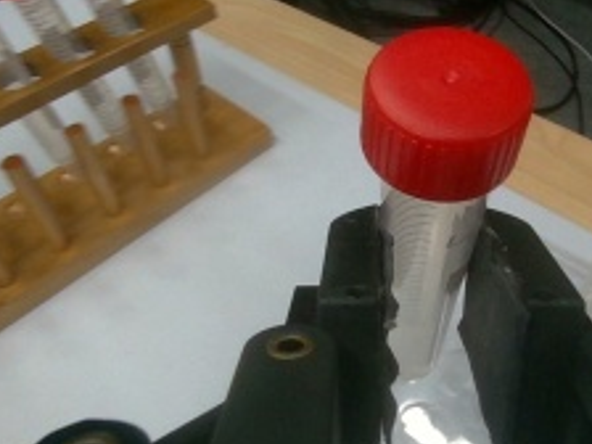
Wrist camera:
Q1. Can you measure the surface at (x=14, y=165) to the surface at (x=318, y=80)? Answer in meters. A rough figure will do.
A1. About 0.24 meters, straight-line.

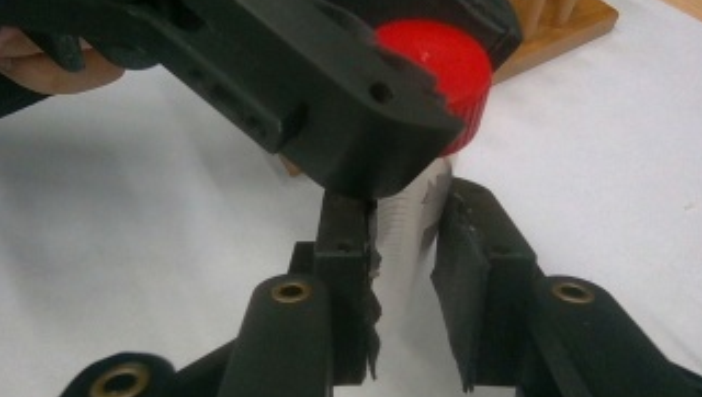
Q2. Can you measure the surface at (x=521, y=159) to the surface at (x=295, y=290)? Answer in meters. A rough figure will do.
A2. About 0.21 meters, straight-line.

